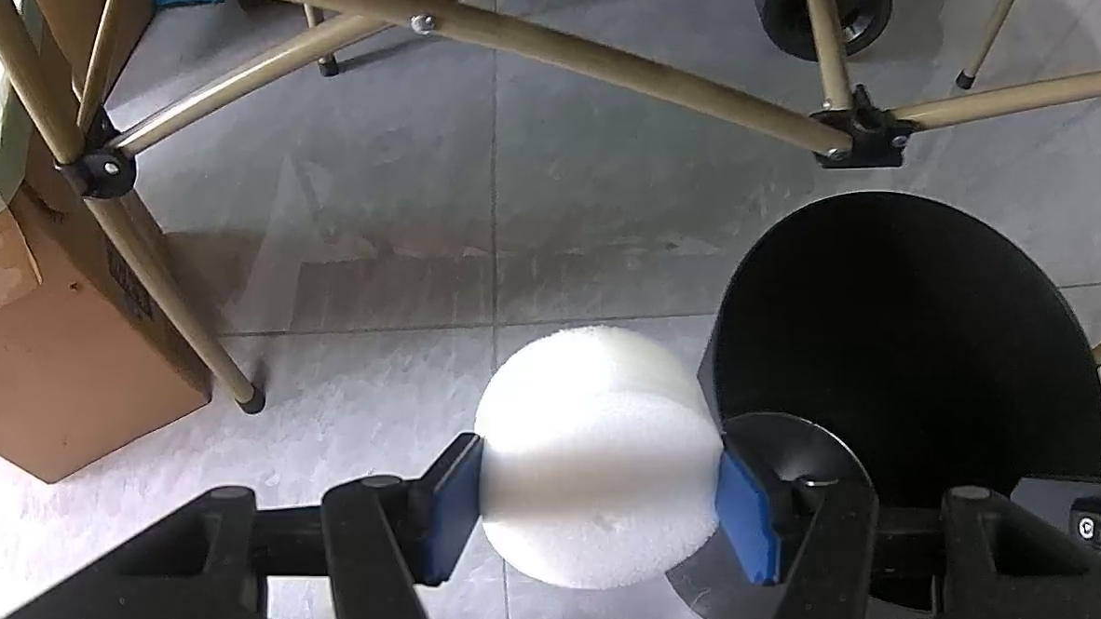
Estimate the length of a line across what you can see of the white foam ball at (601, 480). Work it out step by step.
Actual span ≈ 5.7 cm
Endpoints: (590, 330), (609, 588)
Apparent span = √((609 − 590)² + (588 − 330)²) = 259 px
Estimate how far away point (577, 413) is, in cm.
13.4
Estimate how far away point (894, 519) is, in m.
0.097
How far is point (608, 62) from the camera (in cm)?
26.4
